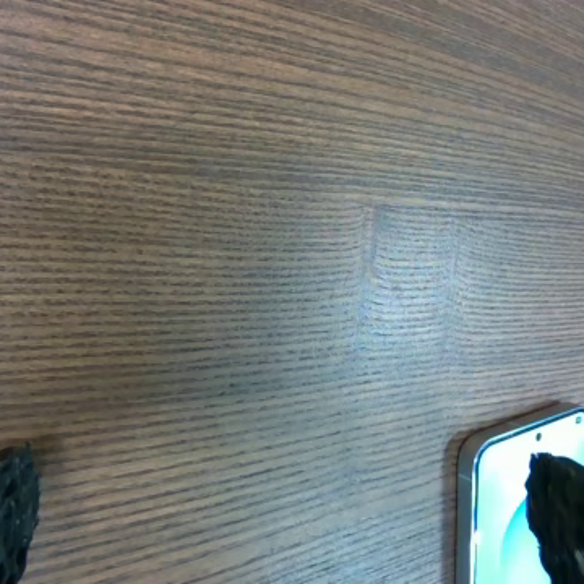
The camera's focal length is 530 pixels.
Prompt: How far ahead of the fingertips, along the gripper's axis, is the phone, in cm?
Response: Approx. 5.5 cm.

Prompt: Is the phone to your left, gripper-wise? (yes/no)
Response: No.

